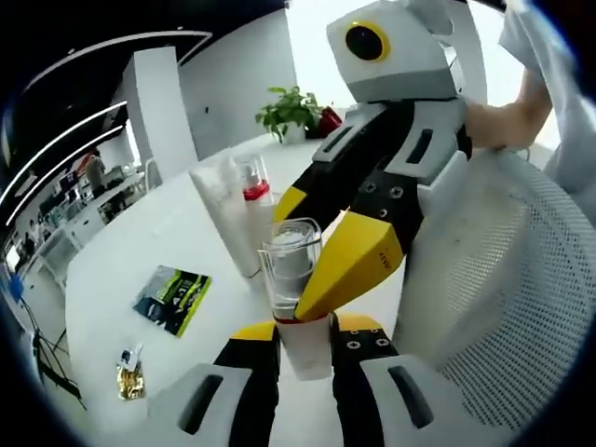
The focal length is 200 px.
For this image, determine the depth of pixel (413, 182). (in inches)
2.6 inches
what is distance of pixel (246, 147) to the camera
(in inches)
48.2 inches
Distance from camera to pixel (294, 165): does it exceed 10 inches? Return a boolean.
true
What's nearer the camera in this picture, pixel (258, 237) or pixel (291, 244)?
pixel (291, 244)
Which one is closer up, pixel (194, 216) or pixel (173, 163)?
pixel (194, 216)
Distance from pixel (413, 182) to pixel (173, 163) in inches?
122.3 inches
